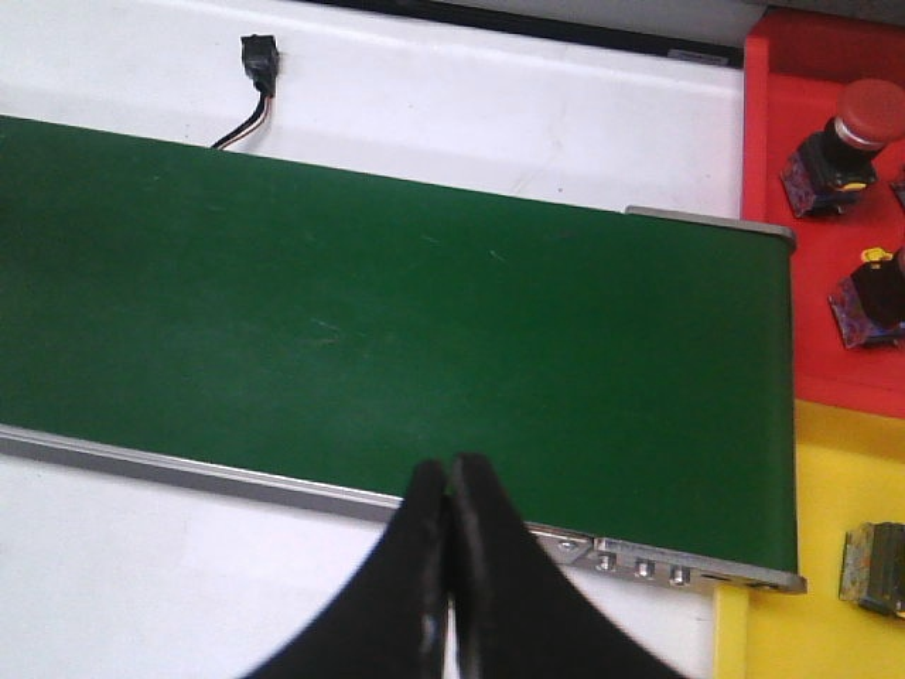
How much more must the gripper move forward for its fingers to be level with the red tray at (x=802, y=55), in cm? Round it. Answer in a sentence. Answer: The remaining forward travel before the fingers are even with the red tray at (x=802, y=55) is 37 cm.
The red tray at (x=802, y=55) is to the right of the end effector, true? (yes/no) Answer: yes
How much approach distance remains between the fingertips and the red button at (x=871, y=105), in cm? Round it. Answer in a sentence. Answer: Looking down the gripper's axis, the fingertips are behind the red button at (x=871, y=105) by 26 cm.
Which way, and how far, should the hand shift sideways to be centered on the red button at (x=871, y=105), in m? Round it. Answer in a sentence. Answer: Taken left-right from the claw, the red button at (x=871, y=105) is located 0.20 m right.
